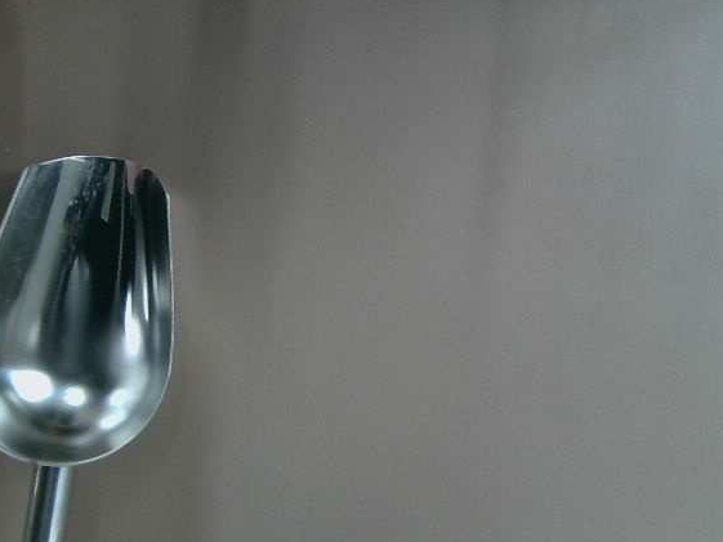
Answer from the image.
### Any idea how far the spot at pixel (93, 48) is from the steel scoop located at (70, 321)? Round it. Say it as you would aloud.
fourteen centimetres

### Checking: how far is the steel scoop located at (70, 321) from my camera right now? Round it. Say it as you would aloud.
twenty-nine centimetres

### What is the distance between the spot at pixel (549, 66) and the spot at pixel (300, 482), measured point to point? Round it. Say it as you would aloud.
twenty-seven centimetres

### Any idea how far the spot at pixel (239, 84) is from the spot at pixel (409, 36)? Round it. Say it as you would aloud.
nine centimetres

